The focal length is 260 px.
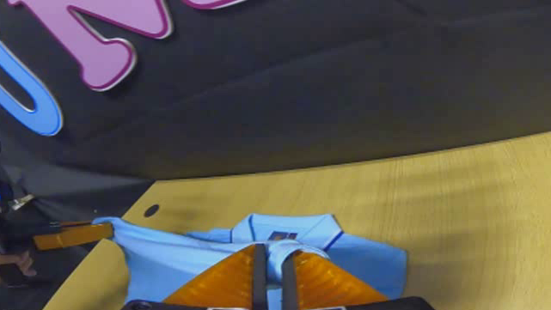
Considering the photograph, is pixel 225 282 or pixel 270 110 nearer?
pixel 225 282

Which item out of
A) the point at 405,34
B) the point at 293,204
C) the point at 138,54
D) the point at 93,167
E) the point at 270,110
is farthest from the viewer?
the point at 93,167

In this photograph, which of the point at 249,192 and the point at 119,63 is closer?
the point at 119,63

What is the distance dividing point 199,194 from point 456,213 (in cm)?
51.1

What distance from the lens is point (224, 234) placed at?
1.382ft

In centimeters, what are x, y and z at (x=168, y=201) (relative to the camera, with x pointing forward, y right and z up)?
(60.3, -26.5, -13.3)

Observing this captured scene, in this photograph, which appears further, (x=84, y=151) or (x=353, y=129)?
(x=84, y=151)

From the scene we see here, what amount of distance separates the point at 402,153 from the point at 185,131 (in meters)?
0.336

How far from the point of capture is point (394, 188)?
0.341 metres

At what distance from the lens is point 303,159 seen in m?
0.415

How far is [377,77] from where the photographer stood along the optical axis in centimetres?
25.5

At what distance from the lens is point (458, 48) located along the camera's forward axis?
19.3 centimetres

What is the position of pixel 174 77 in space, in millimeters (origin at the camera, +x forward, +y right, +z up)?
(287, -122, 107)

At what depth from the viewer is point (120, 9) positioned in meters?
0.197

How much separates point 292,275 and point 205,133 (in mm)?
313

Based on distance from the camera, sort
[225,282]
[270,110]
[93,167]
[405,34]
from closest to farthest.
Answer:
[225,282]
[405,34]
[270,110]
[93,167]

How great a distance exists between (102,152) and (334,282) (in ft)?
1.791

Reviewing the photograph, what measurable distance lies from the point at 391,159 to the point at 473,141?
0.480 ft

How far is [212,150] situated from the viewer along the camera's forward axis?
421 mm

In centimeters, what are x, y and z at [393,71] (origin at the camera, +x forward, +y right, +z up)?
(24.3, 12.6, 10.0)

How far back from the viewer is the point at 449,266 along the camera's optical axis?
20.3 cm

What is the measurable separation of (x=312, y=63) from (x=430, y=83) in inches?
5.46

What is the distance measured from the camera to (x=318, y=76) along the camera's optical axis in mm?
268
